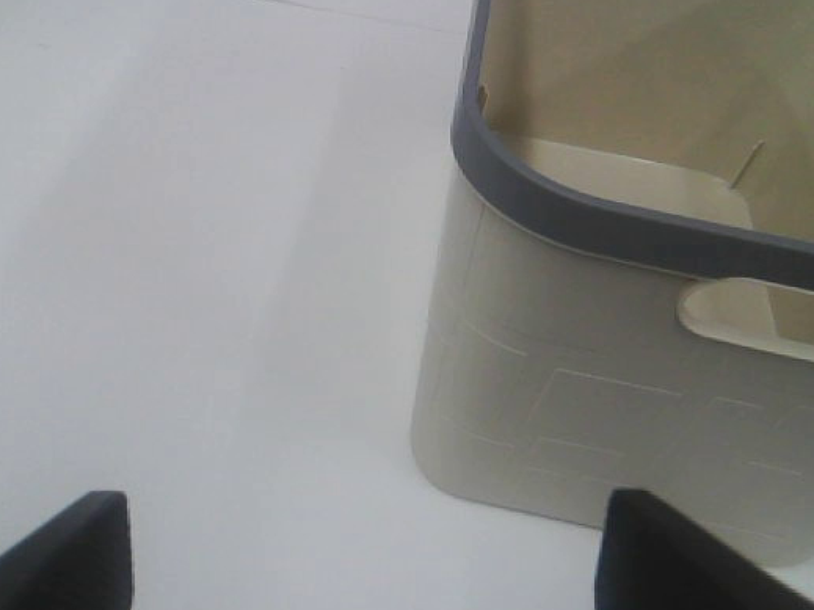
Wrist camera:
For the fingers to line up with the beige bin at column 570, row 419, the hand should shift 0.09 m right.
